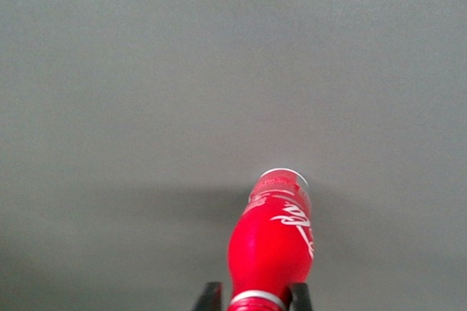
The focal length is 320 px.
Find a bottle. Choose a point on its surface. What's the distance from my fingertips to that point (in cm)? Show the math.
Where the fingertips would meet: pixel (251, 300), depth: about 15.5 cm
Bottle: pixel (271, 243), depth: about 16.0 cm
Ahead = object depth - fingertip depth = 16.0 - 15.5 = 0.5 cm
Right of the fingertips: about 0.9 cm
Down from the fingertips: about -2.6 cm
Total distance = sqrt(ahead^2 + right^2 + down^2) = sqrt(0.5^2 + 0.9^2 + (-2.6)^2) = 2.8 cm
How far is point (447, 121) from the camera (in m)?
0.271
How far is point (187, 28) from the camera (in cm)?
25.9
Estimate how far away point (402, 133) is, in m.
0.276
